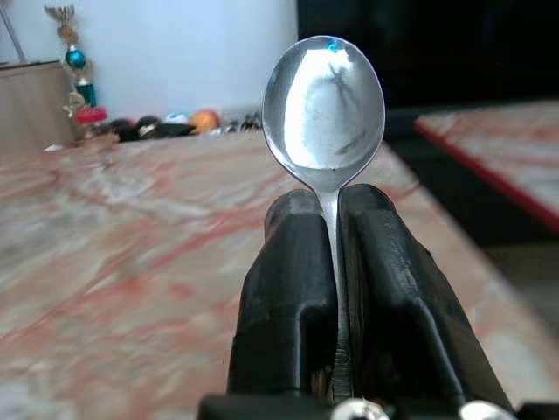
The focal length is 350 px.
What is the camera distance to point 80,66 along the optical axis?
128.8 centimetres

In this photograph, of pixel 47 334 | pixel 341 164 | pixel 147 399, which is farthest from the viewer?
pixel 47 334

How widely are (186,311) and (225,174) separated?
12.36 inches

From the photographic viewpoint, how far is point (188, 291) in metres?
0.32

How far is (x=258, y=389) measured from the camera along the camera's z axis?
0.06 meters

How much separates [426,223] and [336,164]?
12.09 inches

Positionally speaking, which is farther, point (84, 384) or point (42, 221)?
point (42, 221)

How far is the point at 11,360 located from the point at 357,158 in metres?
0.31

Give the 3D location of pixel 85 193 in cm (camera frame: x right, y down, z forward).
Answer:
(-31.4, -2.4, 56.1)

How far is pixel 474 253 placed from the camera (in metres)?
0.33

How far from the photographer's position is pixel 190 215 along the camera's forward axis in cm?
45.7

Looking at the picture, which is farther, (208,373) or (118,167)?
(118,167)

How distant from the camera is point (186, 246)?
393 millimetres

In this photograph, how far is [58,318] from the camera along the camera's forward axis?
0.31 metres

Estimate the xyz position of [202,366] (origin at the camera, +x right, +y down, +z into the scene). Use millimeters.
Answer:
(-55, 110, 246)

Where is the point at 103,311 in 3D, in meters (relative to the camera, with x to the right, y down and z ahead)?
(-0.156, 0.090, 0.308)

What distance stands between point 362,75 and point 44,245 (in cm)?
44.9

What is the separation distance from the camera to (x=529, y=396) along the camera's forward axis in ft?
0.67

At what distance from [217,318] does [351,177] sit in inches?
8.44

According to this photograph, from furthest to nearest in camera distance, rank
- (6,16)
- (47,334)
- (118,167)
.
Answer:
(6,16) → (118,167) → (47,334)

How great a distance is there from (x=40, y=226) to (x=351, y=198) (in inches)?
20.03

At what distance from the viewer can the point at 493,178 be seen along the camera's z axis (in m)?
0.48

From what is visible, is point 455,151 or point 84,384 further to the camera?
point 455,151
